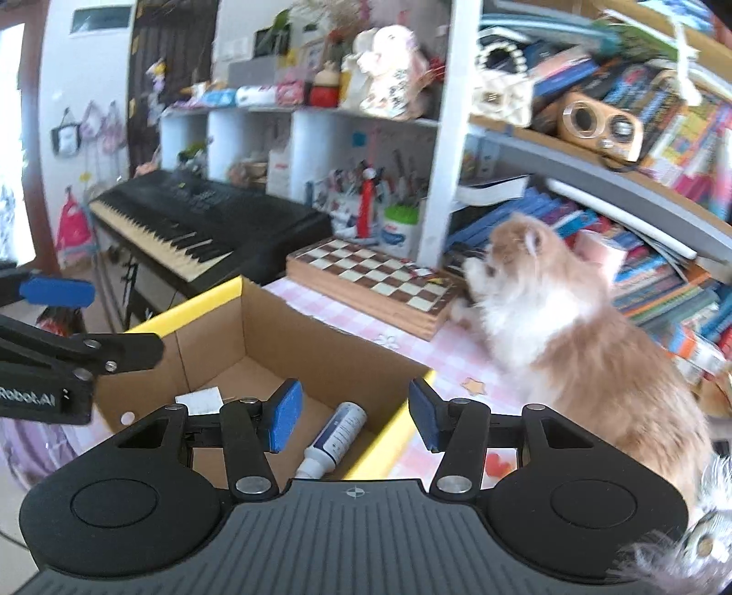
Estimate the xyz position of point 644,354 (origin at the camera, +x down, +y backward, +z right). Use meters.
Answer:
(0.067, -0.324, 0.384)

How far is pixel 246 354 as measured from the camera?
41.5 centimetres

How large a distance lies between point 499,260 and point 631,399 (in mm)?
253

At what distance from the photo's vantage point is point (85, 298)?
0.163 m

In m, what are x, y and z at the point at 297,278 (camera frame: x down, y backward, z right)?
(-0.045, -0.584, -0.096)

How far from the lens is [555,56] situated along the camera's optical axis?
366 millimetres

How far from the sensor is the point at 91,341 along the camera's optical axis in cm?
11.1

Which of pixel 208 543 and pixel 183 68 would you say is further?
pixel 183 68

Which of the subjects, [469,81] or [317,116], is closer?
[469,81]

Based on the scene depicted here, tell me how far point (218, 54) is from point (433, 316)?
1394 mm

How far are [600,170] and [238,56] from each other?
4.175 ft

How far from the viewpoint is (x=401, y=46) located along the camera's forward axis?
1.499 feet

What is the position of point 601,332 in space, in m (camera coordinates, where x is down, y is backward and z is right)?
(0.038, -0.368, 0.332)

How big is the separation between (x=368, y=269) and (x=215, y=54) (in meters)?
1.283

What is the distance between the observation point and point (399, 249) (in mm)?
699

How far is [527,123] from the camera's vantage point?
0.424 meters

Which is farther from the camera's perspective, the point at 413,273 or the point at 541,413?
the point at 413,273

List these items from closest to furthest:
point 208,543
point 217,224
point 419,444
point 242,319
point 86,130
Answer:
1. point 208,543
2. point 419,444
3. point 242,319
4. point 217,224
5. point 86,130

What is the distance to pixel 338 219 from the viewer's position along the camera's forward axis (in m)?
0.815

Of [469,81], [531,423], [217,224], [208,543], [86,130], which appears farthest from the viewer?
[86,130]

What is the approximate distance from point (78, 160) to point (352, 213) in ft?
6.867

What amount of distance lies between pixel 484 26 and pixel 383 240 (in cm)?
47.7

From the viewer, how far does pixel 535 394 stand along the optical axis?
39.2cm
